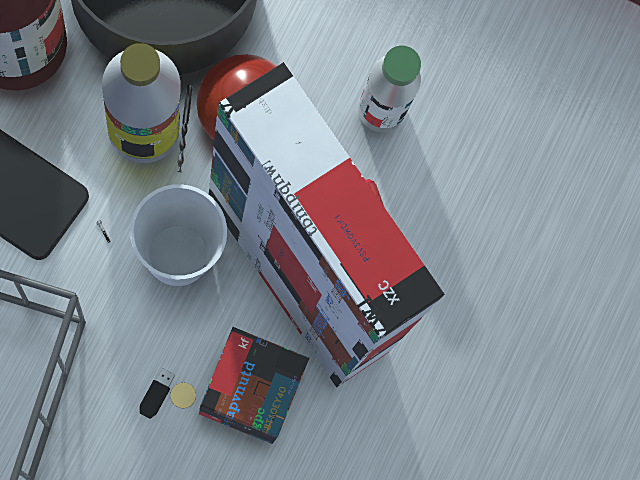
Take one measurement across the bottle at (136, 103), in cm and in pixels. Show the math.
Physical size ~ 5.9 cm
Endpoints: (104, 103), (179, 103)
Size in pixels = 179 - 104 = 75 px
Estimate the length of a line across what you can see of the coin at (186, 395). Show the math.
Physical size ~ 2.1 cm
Endpoints: (170, 395), (195, 395)
Size in pixels = 195 - 170 = 25 px
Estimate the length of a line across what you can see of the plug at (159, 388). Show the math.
Physical size ~ 4.1 cm
Endpoints: (145, 415), (168, 372)
Size in pixels = sqrt((168 - 145)**2 + (415 - 372)**2) = 49 px
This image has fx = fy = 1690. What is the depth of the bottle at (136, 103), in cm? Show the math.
Depth = focal length * physical size / size in pixels = 1690 * 5.9 / 75 = 132.9 cm
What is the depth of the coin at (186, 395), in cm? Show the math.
Depth = focal length * physical size / size in pixels = 1690 * 2.1 / 25 = 142.0 cm
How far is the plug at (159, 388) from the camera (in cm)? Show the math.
Depth = focal length * physical size / size in pixels = 1690 * 4.1 / 49 = 141.4 cm
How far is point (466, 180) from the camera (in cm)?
147.6
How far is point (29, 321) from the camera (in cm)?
141.8
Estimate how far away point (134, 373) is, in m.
1.417
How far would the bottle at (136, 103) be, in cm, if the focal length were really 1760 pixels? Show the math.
Depth = focal length * physical size / size in pixels = 1760 * 5.9 / 75 = 138.5 cm
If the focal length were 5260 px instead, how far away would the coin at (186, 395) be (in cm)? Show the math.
Depth = focal length * physical size / size in pixels = 5260 * 2.1 / 25 = 441.8 cm
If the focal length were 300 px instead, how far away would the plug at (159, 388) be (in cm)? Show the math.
Depth = focal length * physical size / size in pixels = 300 * 4.1 / 49 = 25.1 cm
